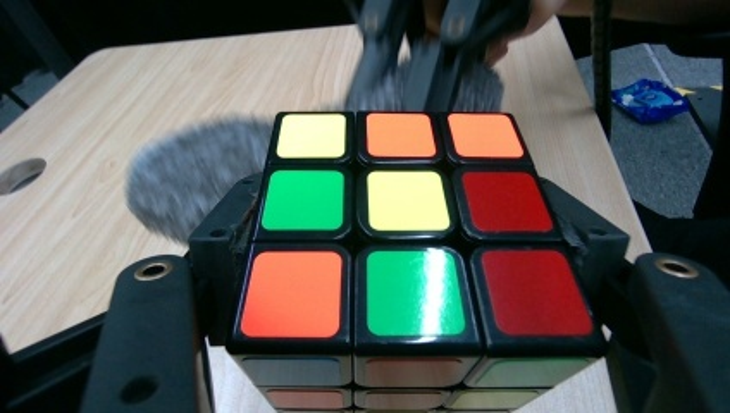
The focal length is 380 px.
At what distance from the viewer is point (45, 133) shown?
401mm

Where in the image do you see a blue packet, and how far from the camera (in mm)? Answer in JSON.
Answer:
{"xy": [648, 97], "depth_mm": 1265}

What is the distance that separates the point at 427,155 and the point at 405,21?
0.084 m

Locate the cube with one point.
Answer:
(405, 226)

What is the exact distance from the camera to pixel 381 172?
0.077 metres

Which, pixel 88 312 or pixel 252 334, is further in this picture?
pixel 88 312

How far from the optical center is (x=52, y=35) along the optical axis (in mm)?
1176

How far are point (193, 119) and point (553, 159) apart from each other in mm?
329

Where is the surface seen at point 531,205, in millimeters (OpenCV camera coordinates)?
(33, 0, 74)

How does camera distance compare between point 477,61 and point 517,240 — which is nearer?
point 517,240

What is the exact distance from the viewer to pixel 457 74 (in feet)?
0.400

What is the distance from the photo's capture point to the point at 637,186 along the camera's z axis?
42.66 inches

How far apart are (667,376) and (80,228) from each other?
0.365 meters

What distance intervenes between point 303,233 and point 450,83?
0.079 meters

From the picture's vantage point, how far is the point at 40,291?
0.261m

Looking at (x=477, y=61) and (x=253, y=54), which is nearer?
(x=477, y=61)

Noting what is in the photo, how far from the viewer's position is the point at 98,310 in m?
0.243

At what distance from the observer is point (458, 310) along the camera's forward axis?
2.38 inches

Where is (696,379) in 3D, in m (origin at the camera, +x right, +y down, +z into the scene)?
(0.041, 0.021, 0.046)
